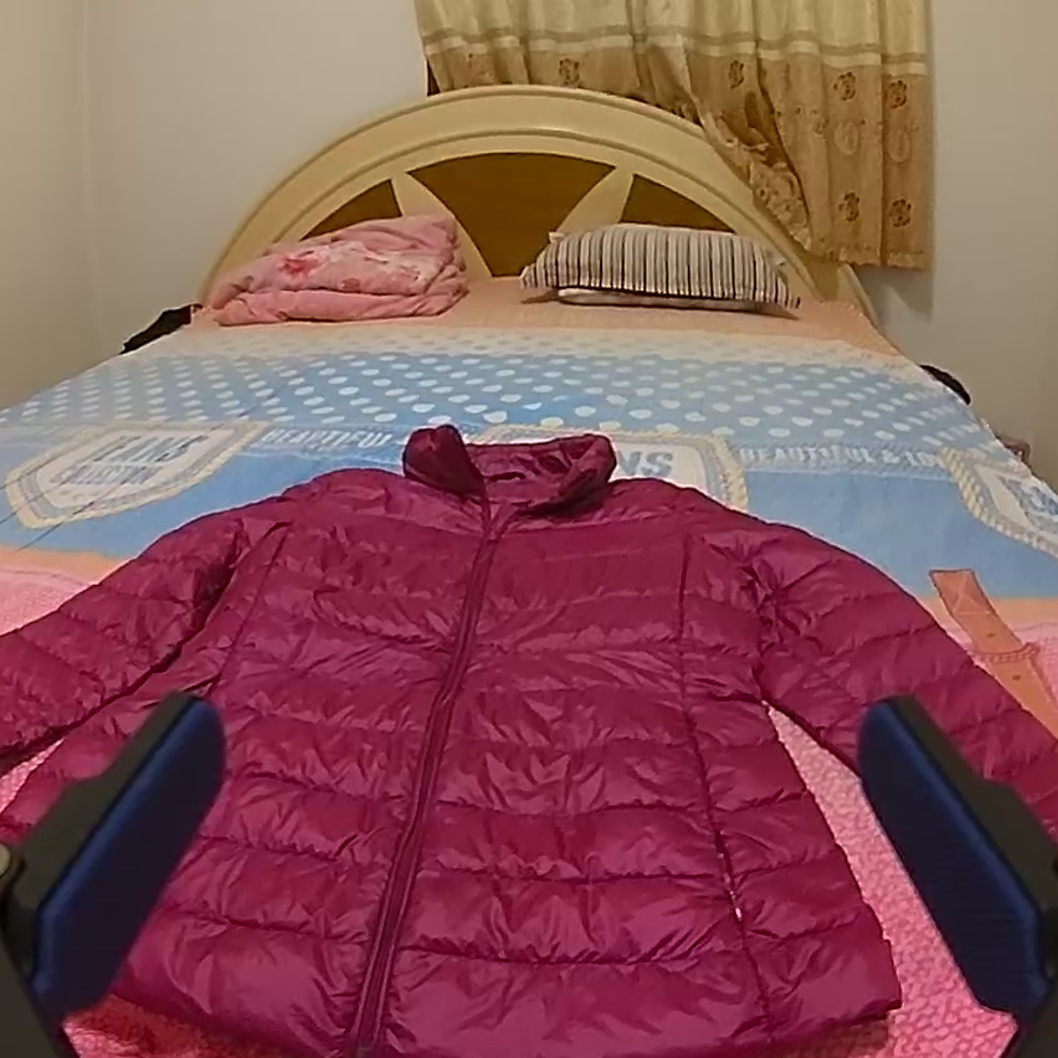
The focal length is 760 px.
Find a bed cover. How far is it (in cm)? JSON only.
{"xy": [801, 422], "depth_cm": 97.3}
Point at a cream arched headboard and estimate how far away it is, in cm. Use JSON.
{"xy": [518, 159], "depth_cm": 187.7}
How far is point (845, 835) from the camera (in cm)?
35.0
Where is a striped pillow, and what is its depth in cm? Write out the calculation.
Pixel: (642, 265)
Opposite edges: (535, 260), (783, 271)
Size in pixels = sqrt((783 - 535)^2 + (271 - 260)^2) = 248 px
Actual size: about 56.2 cm
Distance = focal length * actual size / size in pixels = 760 * 56.2 / 248 = 172.2 cm
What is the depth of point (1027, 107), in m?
1.57
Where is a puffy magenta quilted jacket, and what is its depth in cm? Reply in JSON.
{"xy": [510, 831], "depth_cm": 35.4}
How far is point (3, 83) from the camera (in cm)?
160.9
